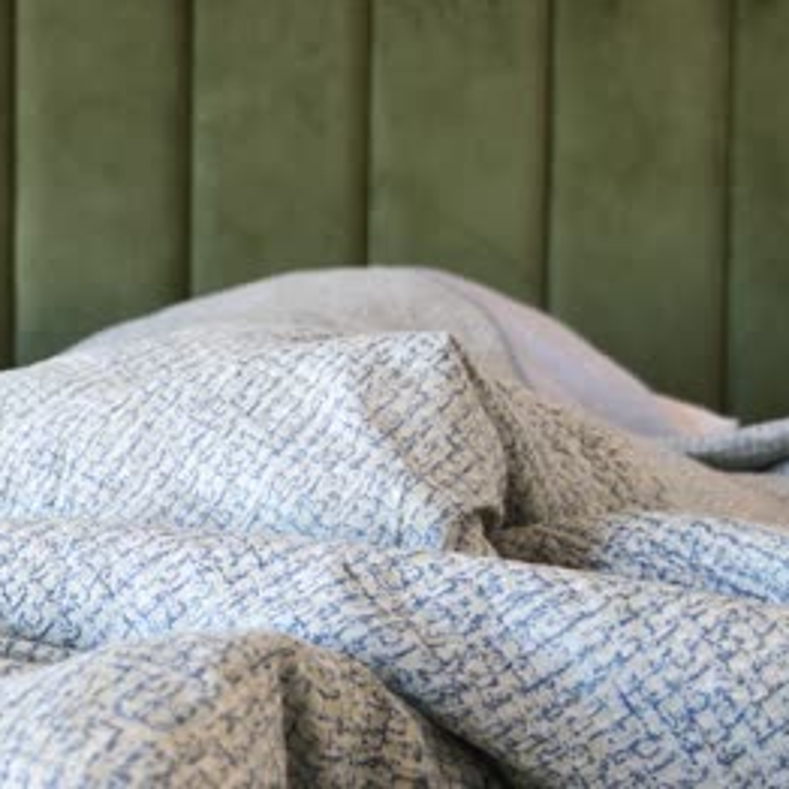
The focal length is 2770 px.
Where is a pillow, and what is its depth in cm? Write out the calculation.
Pixel: (444, 311)
Edge pixels: (94, 335), (733, 426)
Size in the image = sqrt((733 - 94)^2 + (426 - 335)^2) = 645 px
Real size: about 58.0 cm
Depth = focal length * real size / size in the image = 2770 * 58.0 / 645 = 249.1 cm
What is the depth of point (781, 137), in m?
2.863
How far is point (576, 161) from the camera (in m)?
2.870
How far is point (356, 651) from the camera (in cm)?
135.5
